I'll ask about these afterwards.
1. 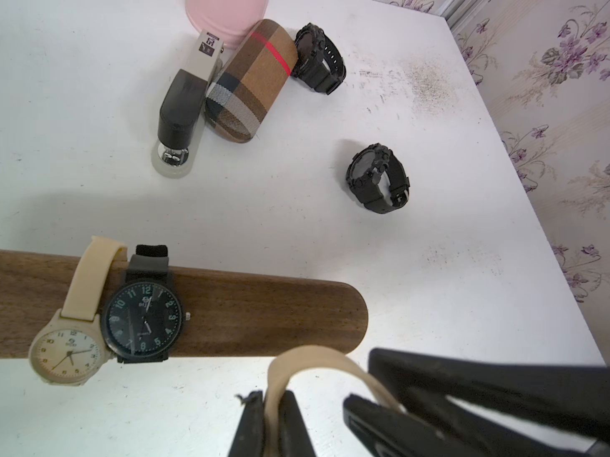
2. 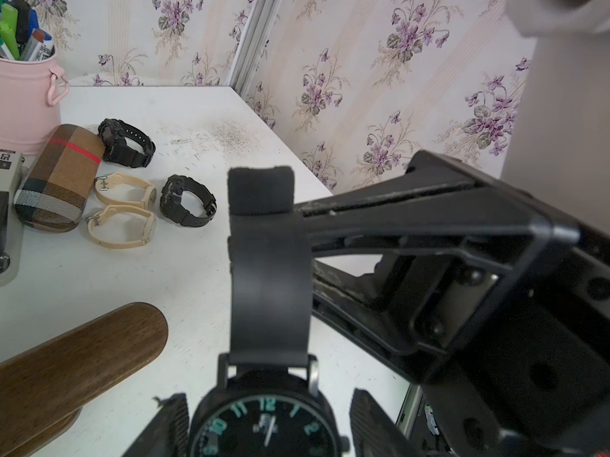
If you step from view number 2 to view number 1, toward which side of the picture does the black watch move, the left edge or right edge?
Right edge
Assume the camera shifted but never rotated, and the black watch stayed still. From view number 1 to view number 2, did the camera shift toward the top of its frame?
Yes
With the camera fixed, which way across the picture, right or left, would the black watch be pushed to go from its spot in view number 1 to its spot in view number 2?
Left
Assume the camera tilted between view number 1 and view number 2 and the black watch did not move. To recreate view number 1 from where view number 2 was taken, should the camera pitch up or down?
Down
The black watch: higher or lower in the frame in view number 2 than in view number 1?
Lower
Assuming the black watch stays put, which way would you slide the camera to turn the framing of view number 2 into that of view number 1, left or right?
Left
